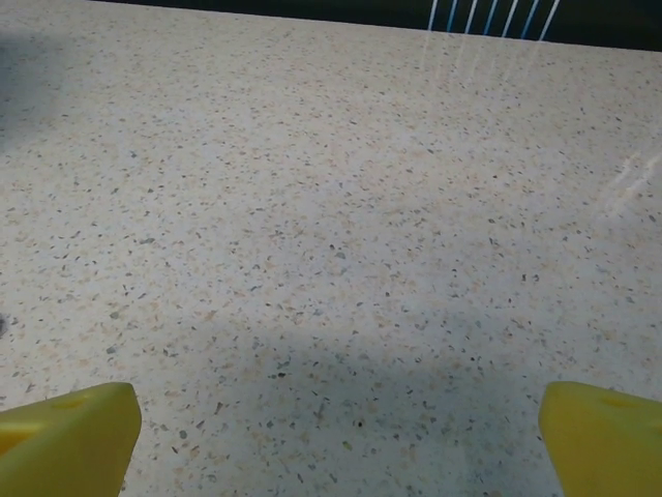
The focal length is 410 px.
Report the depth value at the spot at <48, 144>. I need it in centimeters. about 25.6 cm
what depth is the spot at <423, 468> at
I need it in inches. about 5.9 in
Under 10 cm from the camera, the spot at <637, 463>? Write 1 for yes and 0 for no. 1
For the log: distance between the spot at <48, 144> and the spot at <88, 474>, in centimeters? about 25.0 cm
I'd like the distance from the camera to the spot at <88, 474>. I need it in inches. about 3.1 in
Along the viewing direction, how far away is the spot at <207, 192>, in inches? about 9.3 in
